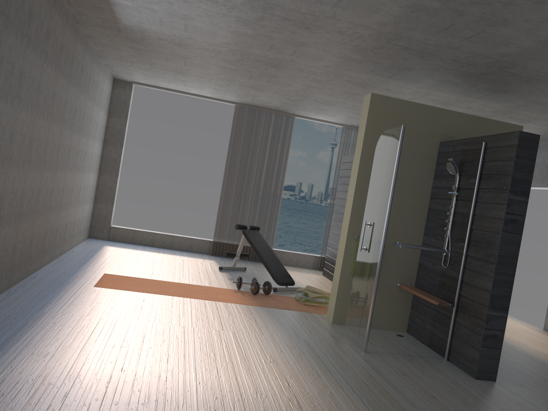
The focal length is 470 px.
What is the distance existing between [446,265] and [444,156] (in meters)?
1.00

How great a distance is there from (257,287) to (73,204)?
284cm

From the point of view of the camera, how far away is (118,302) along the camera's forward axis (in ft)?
15.0

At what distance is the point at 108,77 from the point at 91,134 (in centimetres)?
115

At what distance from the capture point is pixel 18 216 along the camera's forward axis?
434 centimetres

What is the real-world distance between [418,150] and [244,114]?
472cm

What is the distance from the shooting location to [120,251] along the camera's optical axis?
7.37 metres

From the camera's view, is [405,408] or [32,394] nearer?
[32,394]

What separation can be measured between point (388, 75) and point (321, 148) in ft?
110

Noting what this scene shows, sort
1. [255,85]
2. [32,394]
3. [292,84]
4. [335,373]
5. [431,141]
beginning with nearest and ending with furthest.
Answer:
1. [32,394]
2. [335,373]
3. [431,141]
4. [292,84]
5. [255,85]

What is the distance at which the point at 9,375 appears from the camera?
2.71 metres

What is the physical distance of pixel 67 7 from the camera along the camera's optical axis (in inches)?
186

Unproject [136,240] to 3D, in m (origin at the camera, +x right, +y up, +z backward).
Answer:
(-2.42, -0.61, -8.32)

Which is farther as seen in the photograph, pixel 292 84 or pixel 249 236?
pixel 249 236

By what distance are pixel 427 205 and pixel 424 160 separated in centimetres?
41

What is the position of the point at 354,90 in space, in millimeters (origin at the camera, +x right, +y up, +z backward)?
(1034, 1484, -6134)

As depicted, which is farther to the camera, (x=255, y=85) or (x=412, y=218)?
(x=255, y=85)

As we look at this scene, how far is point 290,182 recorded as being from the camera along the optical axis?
39.2 m

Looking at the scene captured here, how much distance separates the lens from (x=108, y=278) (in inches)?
216

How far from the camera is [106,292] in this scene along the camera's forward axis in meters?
4.84

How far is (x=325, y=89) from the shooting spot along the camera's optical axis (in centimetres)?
633

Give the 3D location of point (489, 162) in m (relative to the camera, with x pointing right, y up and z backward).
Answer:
(1.96, 0.39, -4.33)

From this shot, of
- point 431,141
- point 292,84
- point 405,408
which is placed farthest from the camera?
point 292,84
